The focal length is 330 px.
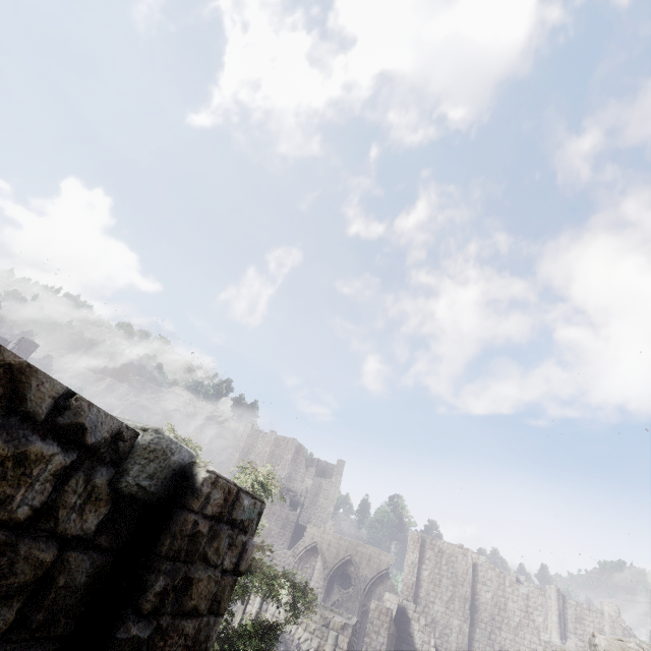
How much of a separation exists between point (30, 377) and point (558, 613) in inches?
2052

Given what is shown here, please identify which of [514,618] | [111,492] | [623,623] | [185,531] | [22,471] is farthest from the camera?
[623,623]

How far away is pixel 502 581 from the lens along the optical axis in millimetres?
31156

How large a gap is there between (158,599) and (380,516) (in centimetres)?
7859

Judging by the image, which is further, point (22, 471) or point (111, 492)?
point (111, 492)

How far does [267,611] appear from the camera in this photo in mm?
18266

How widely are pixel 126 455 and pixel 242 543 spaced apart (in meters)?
1.70

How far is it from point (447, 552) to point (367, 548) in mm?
8230

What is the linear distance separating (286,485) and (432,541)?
88.5ft

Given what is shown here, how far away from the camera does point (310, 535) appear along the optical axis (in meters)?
37.1

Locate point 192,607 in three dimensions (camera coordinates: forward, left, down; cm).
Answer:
(272, 111, 236)

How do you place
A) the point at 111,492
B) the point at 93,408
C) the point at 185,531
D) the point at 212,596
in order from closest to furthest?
the point at 93,408 < the point at 111,492 < the point at 185,531 < the point at 212,596

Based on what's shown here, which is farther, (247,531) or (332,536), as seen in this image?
(332,536)

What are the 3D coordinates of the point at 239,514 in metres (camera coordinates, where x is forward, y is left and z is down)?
(3.24, 0.86, 1.88)

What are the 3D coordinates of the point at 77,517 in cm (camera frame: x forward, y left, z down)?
(211, 160, 124)

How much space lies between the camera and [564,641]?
1323 inches

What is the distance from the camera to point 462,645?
28.9m

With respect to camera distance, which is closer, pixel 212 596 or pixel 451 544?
pixel 212 596

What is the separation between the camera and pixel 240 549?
10.8ft

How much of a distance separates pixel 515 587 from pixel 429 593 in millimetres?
7920

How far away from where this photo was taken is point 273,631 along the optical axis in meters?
8.09

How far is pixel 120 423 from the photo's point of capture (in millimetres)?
2340

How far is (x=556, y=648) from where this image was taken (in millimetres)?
27594
